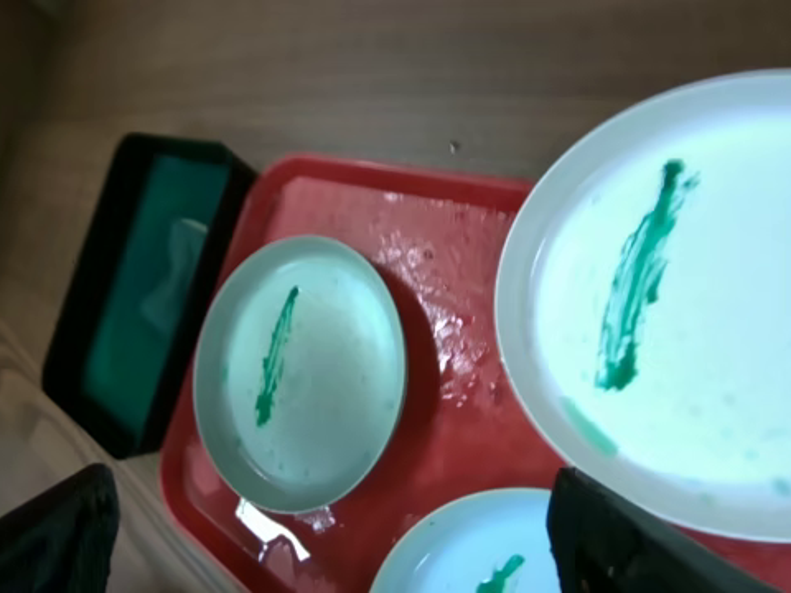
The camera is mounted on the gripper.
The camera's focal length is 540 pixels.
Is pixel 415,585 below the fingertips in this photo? Yes.
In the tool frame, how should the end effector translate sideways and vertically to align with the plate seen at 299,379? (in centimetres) Left by 2.5 cm, down by 13.7 cm.
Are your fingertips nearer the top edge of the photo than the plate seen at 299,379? No.
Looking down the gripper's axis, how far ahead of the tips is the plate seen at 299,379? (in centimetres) 24.1 cm.
